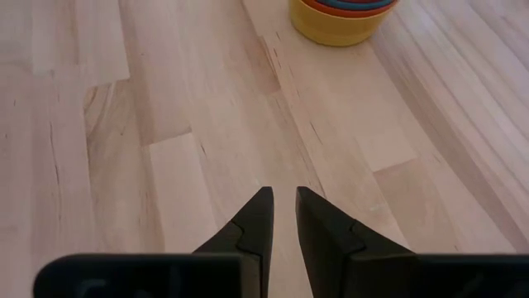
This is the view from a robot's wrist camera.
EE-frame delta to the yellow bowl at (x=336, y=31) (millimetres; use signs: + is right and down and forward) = (64, -73, 200)
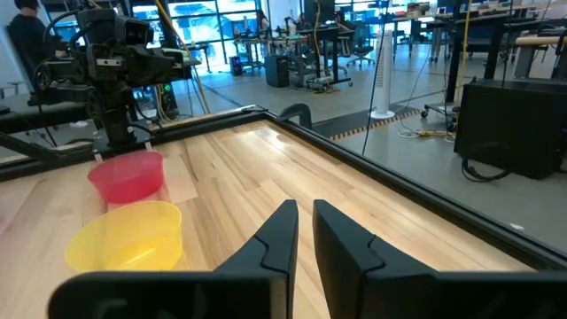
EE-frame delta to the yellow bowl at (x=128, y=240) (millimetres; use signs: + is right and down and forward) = (-208, 169, 213)
